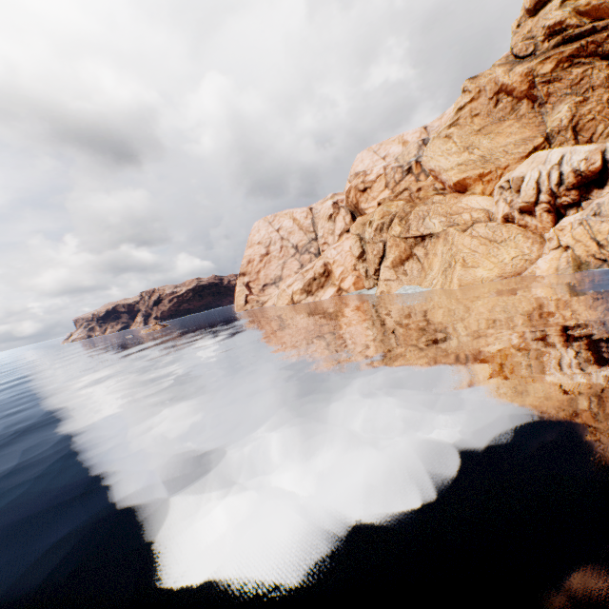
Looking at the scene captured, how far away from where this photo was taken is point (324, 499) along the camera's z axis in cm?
829

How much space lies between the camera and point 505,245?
3884 centimetres

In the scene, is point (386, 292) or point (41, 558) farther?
point (386, 292)

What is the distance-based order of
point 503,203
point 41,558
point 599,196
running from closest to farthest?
point 41,558 → point 599,196 → point 503,203

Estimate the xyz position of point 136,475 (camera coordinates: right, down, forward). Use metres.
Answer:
(-6.55, 6.66, 11.87)

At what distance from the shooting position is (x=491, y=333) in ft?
60.2

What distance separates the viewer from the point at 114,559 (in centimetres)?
798

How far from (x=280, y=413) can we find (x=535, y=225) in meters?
41.3

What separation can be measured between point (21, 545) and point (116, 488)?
2.66 meters

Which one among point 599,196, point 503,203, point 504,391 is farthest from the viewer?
point 503,203

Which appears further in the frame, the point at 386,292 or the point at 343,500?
the point at 386,292

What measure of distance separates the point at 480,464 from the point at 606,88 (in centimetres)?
4634

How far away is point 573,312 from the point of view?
61.2 feet

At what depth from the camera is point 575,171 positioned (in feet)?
110

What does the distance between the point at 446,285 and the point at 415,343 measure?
2264 centimetres

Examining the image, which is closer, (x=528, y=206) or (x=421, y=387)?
(x=421, y=387)

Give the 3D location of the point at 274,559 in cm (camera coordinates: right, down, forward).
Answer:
(-68, 573, 686)

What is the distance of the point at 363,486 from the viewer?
8406mm

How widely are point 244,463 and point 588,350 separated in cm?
1516

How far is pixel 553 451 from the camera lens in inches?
319

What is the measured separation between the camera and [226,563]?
7.04 m

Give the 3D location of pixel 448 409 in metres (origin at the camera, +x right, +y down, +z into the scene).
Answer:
(5.33, 3.89, 11.26)

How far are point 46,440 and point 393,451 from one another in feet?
67.6
